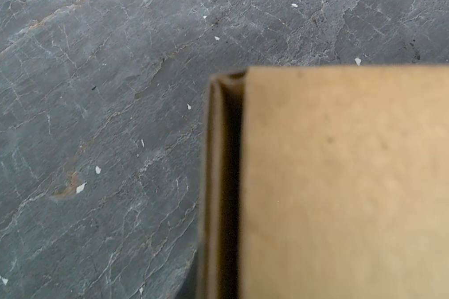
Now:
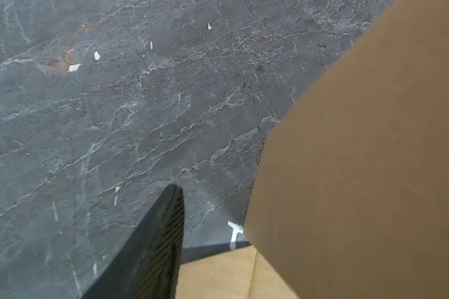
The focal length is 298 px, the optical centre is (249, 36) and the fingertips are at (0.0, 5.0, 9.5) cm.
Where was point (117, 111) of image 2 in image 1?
[125, 216]
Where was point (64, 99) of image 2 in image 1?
[78, 220]
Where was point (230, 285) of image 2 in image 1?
out of view
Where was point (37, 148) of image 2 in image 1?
[64, 275]
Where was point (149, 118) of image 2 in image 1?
[155, 212]
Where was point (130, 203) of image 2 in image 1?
out of view
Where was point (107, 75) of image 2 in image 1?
[110, 185]
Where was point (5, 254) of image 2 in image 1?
out of view
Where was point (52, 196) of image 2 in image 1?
out of view
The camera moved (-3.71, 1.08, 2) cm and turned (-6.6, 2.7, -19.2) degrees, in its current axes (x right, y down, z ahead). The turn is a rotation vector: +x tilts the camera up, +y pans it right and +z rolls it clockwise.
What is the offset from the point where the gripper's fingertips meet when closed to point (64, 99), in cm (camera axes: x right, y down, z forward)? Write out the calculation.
Same point in image 1: (78, 220)
Lens distortion: small, but non-square pixels can throw off triangulation
Estimated depth ≈ 17.4 cm
Right of the camera ≈ -10.8 cm
Down from the camera ≈ 3.4 cm
Offset = (right, down, depth) − fingertips = (-10.8, 3.4, 17.4) − (0.0, 5.0, 9.5) = (-10.8, -1.6, 7.9) cm
Between the fingers? no
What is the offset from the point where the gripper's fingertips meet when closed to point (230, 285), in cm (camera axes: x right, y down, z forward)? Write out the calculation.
Same point in image 1: out of view, so can't triangulate
Estimated depth ≈ 14.8 cm
Right of the camera ≈ -1.0 cm
Down from the camera ≈ 11.6 cm
Offset = (right, down, depth) − fingertips = (-1.0, 11.6, 14.8) − (0.0, 5.0, 9.5) = (-1.0, 6.6, 5.3) cm
Between the fingers? no
